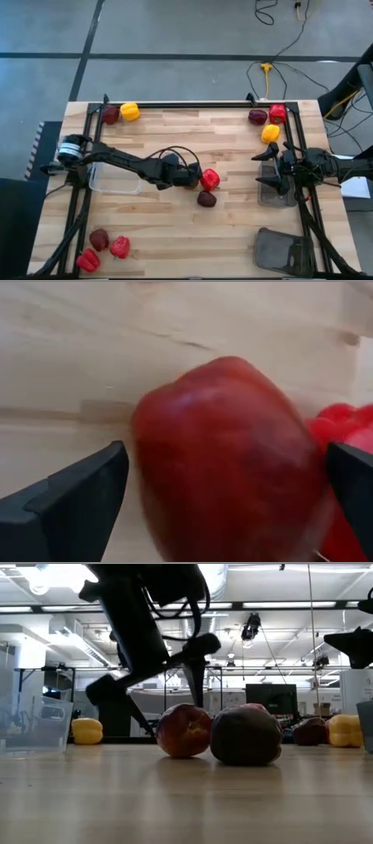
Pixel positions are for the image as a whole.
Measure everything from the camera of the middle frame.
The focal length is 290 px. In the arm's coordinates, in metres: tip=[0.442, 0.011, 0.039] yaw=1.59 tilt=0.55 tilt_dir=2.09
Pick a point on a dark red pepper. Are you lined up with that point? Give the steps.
Dark red pepper: pixel (226, 462)
Going straight down, the gripper lands at: (229, 453)
Error right in the image ≈ -0.013 m
Error up in the image ≈ 0.004 m
Image right, in the arm's axes = (cos(yaw), sin(yaw)) = (cos(1.59), sin(1.59)) = (-0.019, 1.000)
Image up, in the arm's axes = (-sin(yaw), cos(yaw)) = (-1.000, -0.019)
Move = error right × image right + error up × image up = -0.013 × (-0.019, 1.000) + 0.004 × (-1.000, -0.019) = (-0.004, -0.013) m
New position = tip + move = (0.442, 0.011) + (-0.004, -0.013) = (0.438, -0.002) m
Length of the move = √((-0.004)² + (-0.013)²) = 0.014 m
Lined up (within 0.02 m)? 0.014 < 0.02, so yes
